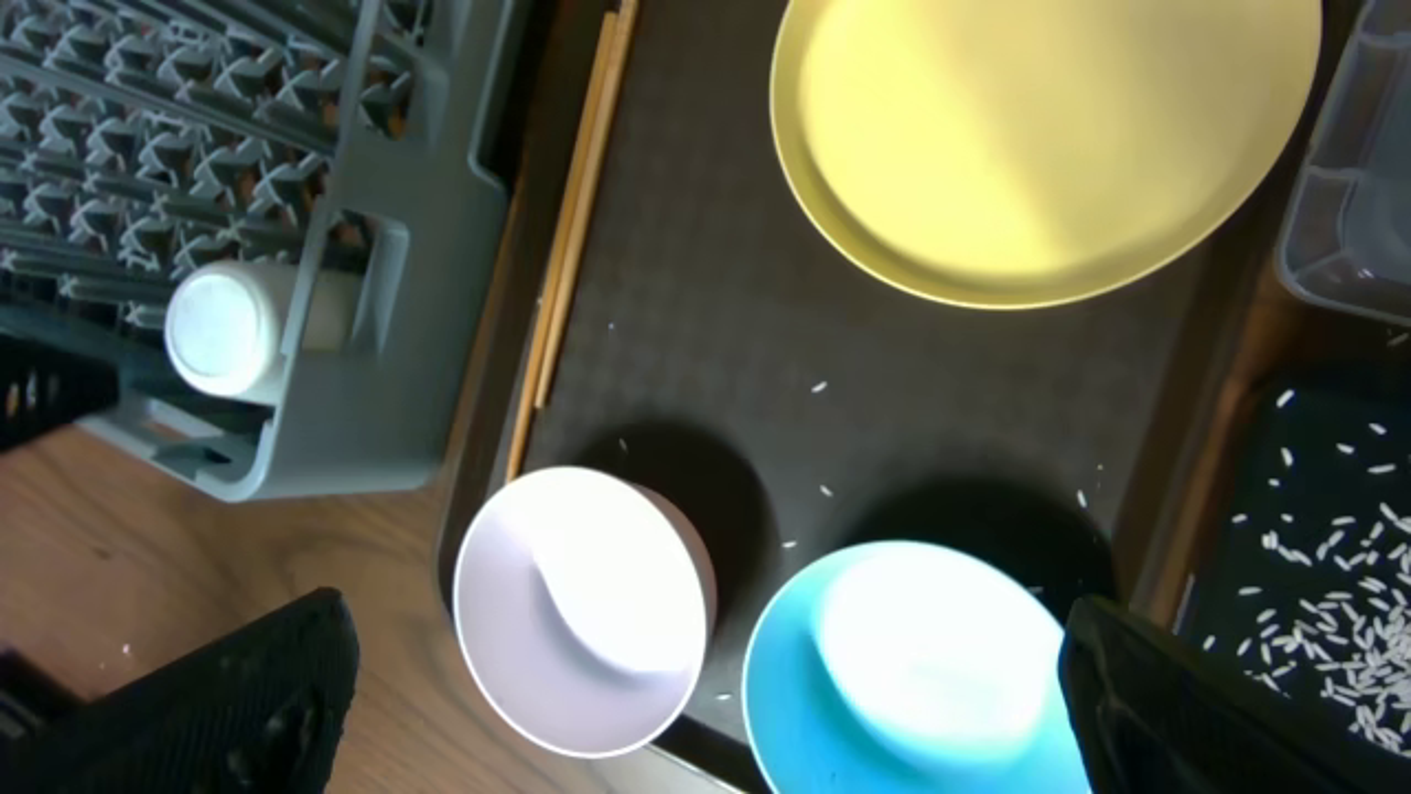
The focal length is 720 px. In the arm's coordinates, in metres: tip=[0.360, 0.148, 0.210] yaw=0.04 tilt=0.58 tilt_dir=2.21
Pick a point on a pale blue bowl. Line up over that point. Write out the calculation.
Pale blue bowl: pixel (821, 753)
Where the gripper would land: (884, 500)
Error right in the picture ≈ -0.022 m
Error up in the picture ≈ -0.099 m
Picture right, in the arm's axes = (cos(yaw), sin(yaw)) = (cos(0.04), sin(0.04)) = (0.999, 0.040)
Picture up, in the arm's axes = (-sin(yaw), cos(yaw)) = (-0.040, 0.999)
Move = error right × picture right + error up × picture up = -0.022 × (0.999, 0.040) + (-0.099) × (-0.040, 0.999) = (-0.018, -0.100) m
Target = tip + move = (0.360, 0.148) + (-0.018, -0.100) = (0.342, 0.048) m
Distance to move = √((-0.018)² + (-0.100)²) = 0.102 m
Lined up before the move (within 0.02 m)? 0.102 ≥ 0.02, so no
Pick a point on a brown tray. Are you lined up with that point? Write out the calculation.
Brown tray: pixel (1050, 400)
Where the gripper would land: (884, 500)
Error right in the picture ≈ 0.064 m
Error up in the picture ≈ 0.040 m
Picture right, in the arm's axes = (cos(yaw), sin(yaw)) = (cos(0.04), sin(0.04)) = (0.999, 0.040)
Picture up, in the arm's axes = (-sin(yaw), cos(yaw)) = (-0.040, 0.999)
Move = error right × picture right + error up × picture up = 0.064 × (0.999, 0.040) + 0.040 × (-0.040, 0.999) = (0.062, 0.043) m
Target = tip + move = (0.360, 0.148) + (0.062, 0.043) = (0.422, 0.191) m
Distance to move = √(0.062² + 0.043²) = 0.075 m
Lined up (within 0.02 m)? 0.075 ≥ 0.02, so no
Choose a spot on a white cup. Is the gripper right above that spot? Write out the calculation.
White cup: pixel (228, 312)
Where the gripper would land: (884, 500)
Error right in the picture ≈ -0.251 m
Error up in the picture ≈ 0.076 m
Picture right, in the arm's axes = (cos(yaw), sin(yaw)) = (cos(0.04), sin(0.04)) = (0.999, 0.040)
Picture up, in the arm's axes = (-sin(yaw), cos(yaw)) = (-0.040, 0.999)
Move = error right × picture right + error up × picture up = -0.251 × (0.999, 0.040) + 0.076 × (-0.040, 0.999) = (-0.254, 0.066) m
Target = tip + move = (0.360, 0.148) + (-0.254, 0.066) = (0.106, 0.214) m
Distance to move = √((-0.254)² + 0.066²) = 0.262 m
Lined up (within 0.02 m)? 0.262 ≥ 0.02, so no
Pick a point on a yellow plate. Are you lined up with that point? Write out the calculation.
Yellow plate: pixel (1026, 142)
Where the gripper would land: (884, 500)
Error right in the picture ≈ 0.057 m
Error up in the picture ≈ 0.142 m
Picture right, in the arm's axes = (cos(yaw), sin(yaw)) = (cos(0.04), sin(0.04)) = (0.999, 0.040)
Picture up, in the arm's axes = (-sin(yaw), cos(yaw)) = (-0.040, 0.999)
Move = error right × picture right + error up × picture up = 0.057 × (0.999, 0.040) + 0.142 × (-0.040, 0.999) = (0.051, 0.144) m
Target = tip + move = (0.360, 0.148) + (0.051, 0.144) = (0.411, 0.292) m
Distance to move = √(0.051² + 0.144²) = 0.153 m
Lined up (within 0.02 m)? 0.153 ≥ 0.02, so no
